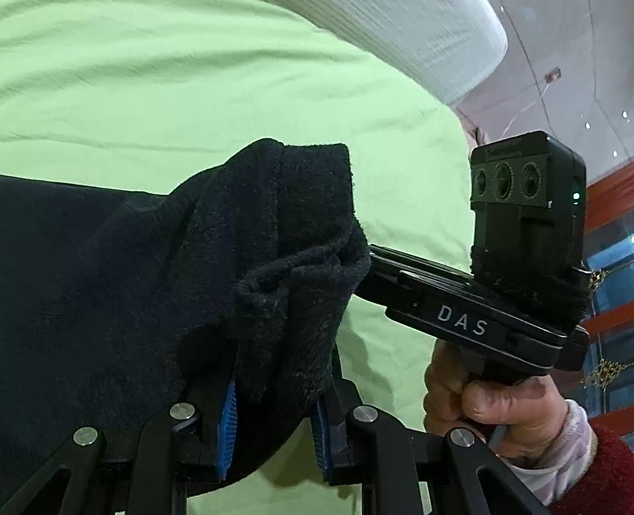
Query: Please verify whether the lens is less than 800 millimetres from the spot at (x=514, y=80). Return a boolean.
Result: False
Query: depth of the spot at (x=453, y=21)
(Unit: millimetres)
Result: 548 millimetres.
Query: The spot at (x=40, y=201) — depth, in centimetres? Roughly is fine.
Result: 14 centimetres.
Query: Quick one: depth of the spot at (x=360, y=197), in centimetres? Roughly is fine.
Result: 37 centimetres.
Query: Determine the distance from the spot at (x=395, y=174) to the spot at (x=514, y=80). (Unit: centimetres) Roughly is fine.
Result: 133 centimetres.
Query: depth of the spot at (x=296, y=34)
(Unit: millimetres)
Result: 379 millimetres.
